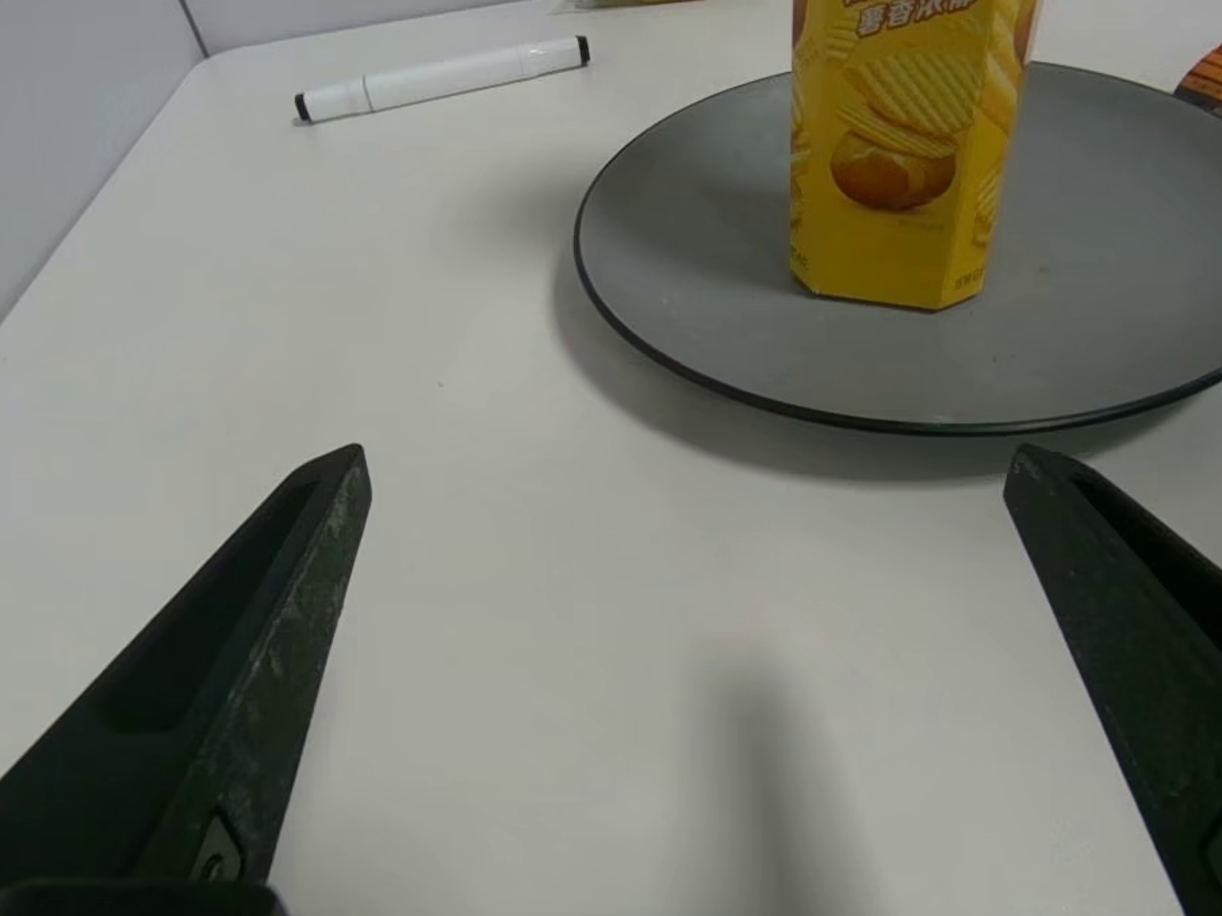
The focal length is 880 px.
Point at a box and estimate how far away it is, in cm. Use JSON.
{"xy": [901, 146], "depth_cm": 23.1}
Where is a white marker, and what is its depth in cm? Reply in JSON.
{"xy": [440, 80], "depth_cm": 45.1}
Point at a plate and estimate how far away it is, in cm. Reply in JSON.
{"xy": [1157, 268], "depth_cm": 26.5}
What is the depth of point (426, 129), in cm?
43.2
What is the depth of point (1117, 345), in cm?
24.5
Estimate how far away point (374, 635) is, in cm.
22.3
